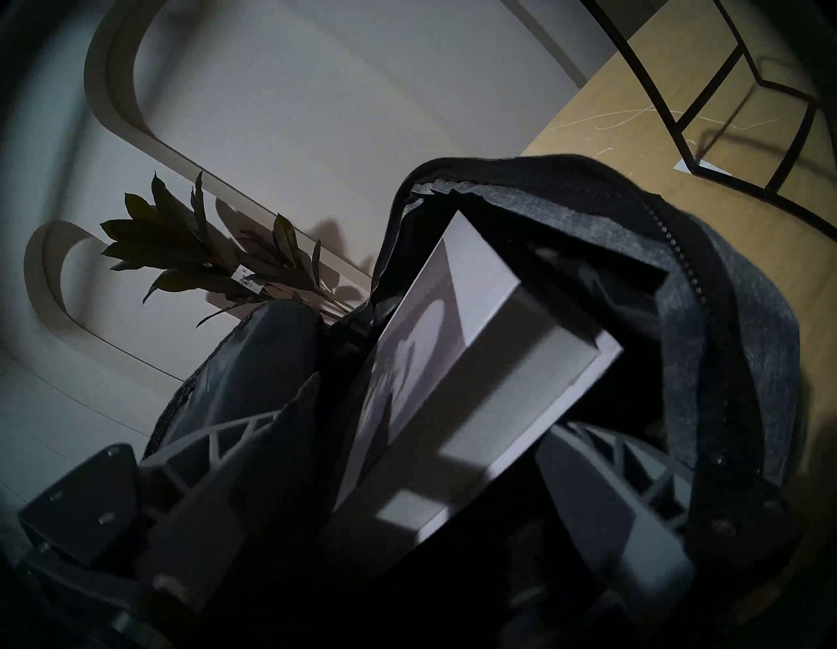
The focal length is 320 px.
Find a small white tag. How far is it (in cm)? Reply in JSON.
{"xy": [242, 273], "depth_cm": 125.9}
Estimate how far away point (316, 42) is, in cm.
111.6
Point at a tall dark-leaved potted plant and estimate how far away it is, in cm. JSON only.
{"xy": [170, 237], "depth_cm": 105.8}
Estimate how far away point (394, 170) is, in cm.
145.0
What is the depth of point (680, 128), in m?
0.154
